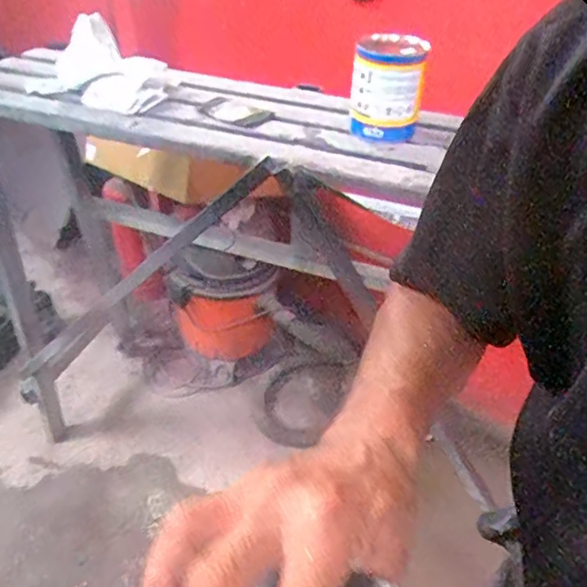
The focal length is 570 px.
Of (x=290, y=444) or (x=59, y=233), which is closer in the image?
(x=290, y=444)

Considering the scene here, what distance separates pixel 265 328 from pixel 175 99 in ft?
2.531

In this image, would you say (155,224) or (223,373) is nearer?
(155,224)

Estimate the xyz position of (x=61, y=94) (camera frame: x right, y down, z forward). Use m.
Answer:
(-0.412, -0.352, 1.013)

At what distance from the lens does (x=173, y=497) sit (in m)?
1.393

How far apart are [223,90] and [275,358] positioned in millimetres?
856

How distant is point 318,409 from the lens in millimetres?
1616

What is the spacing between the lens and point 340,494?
0.795 ft

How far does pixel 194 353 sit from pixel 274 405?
0.297 metres

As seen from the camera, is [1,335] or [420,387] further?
[1,335]

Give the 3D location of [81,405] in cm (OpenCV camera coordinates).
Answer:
(-58.8, 31.2, 158.8)

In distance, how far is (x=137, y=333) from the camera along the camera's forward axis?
1.732 m

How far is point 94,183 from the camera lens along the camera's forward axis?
1662 mm

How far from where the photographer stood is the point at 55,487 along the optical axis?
4.565ft

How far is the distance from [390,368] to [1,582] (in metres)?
1.216

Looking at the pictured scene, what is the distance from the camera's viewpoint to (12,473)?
1.398m

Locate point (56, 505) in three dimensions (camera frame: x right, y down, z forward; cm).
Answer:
(-56.3, 50.4, 135.6)

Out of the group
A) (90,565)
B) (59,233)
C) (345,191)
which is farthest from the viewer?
(59,233)

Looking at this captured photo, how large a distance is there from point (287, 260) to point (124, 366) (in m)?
0.692

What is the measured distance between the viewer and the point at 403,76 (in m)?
0.825

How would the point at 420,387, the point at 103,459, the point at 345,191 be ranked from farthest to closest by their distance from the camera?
the point at 103,459 > the point at 345,191 > the point at 420,387

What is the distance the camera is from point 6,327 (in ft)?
5.414

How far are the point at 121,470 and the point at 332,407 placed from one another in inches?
23.09
